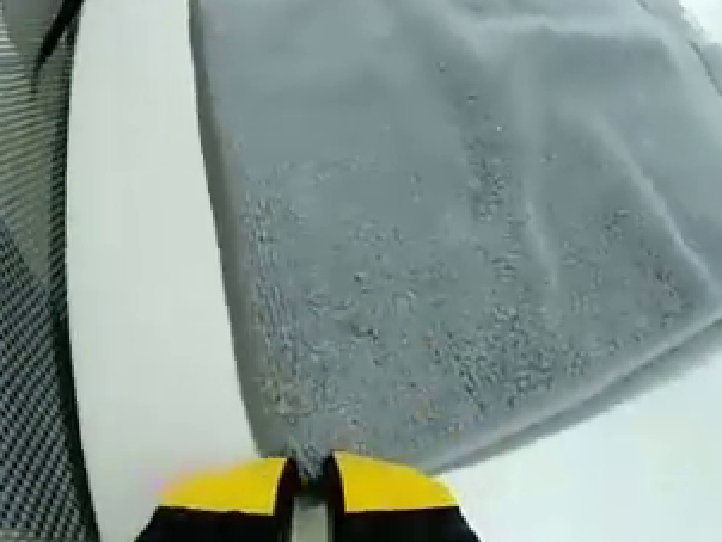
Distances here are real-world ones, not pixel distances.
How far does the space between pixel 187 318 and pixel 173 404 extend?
0.088 feet

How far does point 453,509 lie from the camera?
0.09 metres

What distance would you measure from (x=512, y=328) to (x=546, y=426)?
3.3 cm

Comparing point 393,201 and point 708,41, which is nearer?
point 393,201

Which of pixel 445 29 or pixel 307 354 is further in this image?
pixel 445 29

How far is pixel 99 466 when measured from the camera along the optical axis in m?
0.12

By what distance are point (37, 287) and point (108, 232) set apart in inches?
1.22

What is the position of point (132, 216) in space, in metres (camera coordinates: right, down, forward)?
(-0.076, -0.018, 0.157)

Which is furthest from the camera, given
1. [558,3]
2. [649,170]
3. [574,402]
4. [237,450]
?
[558,3]

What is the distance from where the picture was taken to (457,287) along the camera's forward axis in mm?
160

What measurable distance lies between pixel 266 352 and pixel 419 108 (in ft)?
0.38

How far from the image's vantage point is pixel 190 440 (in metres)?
0.13

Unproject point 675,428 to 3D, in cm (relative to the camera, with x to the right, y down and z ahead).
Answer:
(11.3, 5.7, 14.8)

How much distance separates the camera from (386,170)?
0.18m

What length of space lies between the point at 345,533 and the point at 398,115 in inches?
6.21

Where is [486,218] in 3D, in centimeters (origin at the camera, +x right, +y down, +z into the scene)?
(4.5, -1.8, 17.6)

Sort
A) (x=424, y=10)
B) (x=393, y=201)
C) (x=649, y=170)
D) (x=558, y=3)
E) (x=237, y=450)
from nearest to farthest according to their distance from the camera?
(x=237, y=450)
(x=393, y=201)
(x=649, y=170)
(x=424, y=10)
(x=558, y=3)

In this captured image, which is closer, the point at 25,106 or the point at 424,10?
the point at 25,106

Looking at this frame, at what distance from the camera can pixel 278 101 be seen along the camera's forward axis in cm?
18.9

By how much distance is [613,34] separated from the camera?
26.1 centimetres

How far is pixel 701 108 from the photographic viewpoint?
243mm

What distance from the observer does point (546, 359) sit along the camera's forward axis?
0.15m

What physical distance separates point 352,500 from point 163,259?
9.8cm
